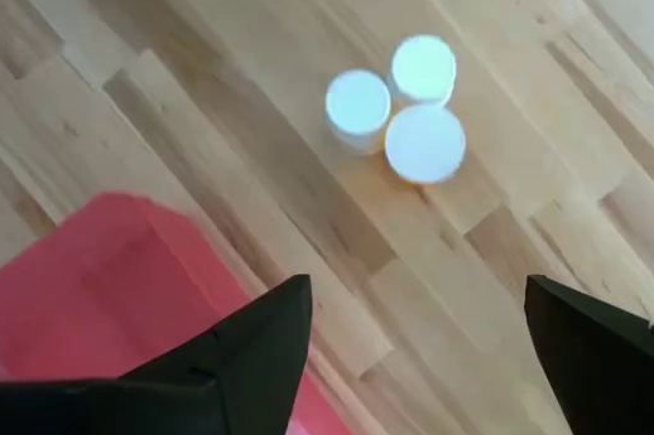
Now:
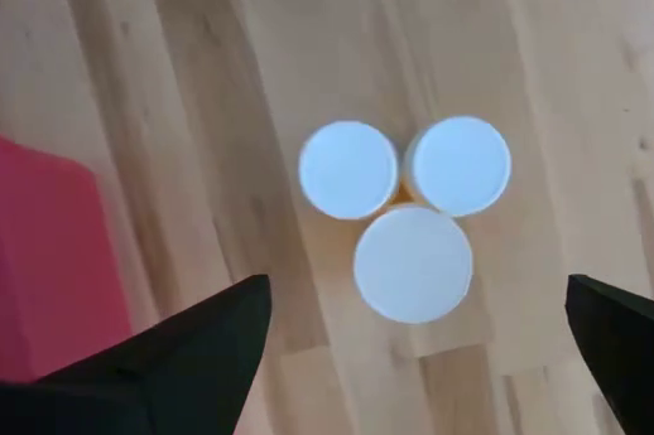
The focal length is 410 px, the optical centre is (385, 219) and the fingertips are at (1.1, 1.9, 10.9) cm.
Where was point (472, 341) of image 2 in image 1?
[494, 204]
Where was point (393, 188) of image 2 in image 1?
[389, 104]
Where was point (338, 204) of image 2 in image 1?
[363, 123]
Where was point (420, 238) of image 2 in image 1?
[421, 122]
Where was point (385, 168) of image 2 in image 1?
[380, 92]
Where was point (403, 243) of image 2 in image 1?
[413, 131]
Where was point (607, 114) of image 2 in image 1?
[507, 11]
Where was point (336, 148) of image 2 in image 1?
[346, 91]
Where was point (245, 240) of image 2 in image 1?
[306, 208]
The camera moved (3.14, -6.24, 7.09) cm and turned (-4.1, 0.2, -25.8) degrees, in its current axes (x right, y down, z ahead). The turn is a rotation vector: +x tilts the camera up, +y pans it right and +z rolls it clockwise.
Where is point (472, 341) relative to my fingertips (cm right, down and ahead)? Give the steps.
In image 1: (494, 204)
Lens distortion: small
Without the rotation = (494, 204) rotated by (4.1, -0.2, 25.8) degrees = (495, 224)
Parallax in y = 224 - 341 = -117 px
Pixels from centre = 224 - 219 = 5 px
Depth = (focal length × move down - pixels from centre × move ahead) / parallax = (410 × (-6.24) - 5 × 7.09) / (-117) = (-2558.4 - 35.45) / (-117) = -2593.85 / (-117) = 22.2 cm
Right of the camera = (x - centre x) × depth / focal length = (472 - 385) × 22.2 / 410 = 4.7 cm
Down from the camera = (y - centre y) × depth / focal length = (341 - 219) × 22.2 / 410 = 6.6 cm
Offset = (right, down, depth) - fingertips = (4.7, 6.6, 22.2) - (1.1, 1.9, 10.9) = (3.6, 4.7, 11.3) cm
Between the fingers? no
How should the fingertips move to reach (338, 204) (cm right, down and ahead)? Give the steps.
In image 1: (363, 123)
Lens distortion: small
Without the rotation = (363, 123) rotated by (4.1, -0.2, 25.8) degrees = (413, 92)
Parallax in y = 92 - 204 = -112 px
Pixels from centre = 92 - 219 = -127 px
Depth = (focal length × move down - pixels from centre × move ahead) / parallax = (410 × (-6.24) - (-127) × 7.09) / (-112) = (-2558.4 - (-900.43)) / (-112) = -1657.97 / (-112) = 14.8 cm
Right of the camera = (x - centre x) × depth / focal length = (338 - 385) × 14.8 / 410 = -1.7 cm
Down from the camera = (y - centre y) × depth / focal length = (204 - 219) × 14.8 / 410 = -0.5 cm
Offset = (right, down, depth) - fingertips = (-1.7, -0.5, 14.8) - (1.1, 1.9, 10.9) = (-2.8, -2.4, 3.9) cm
Between the fingers? no
